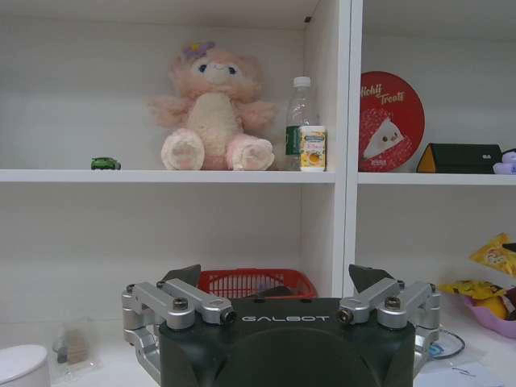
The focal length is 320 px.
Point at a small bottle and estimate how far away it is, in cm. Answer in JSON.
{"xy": [312, 135], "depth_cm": 54.8}
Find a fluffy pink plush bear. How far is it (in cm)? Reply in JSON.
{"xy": [218, 82], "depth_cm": 60.5}
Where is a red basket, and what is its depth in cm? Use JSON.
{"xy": [240, 282], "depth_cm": 74.5}
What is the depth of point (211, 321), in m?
0.137
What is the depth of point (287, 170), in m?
0.621
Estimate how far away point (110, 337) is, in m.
0.655
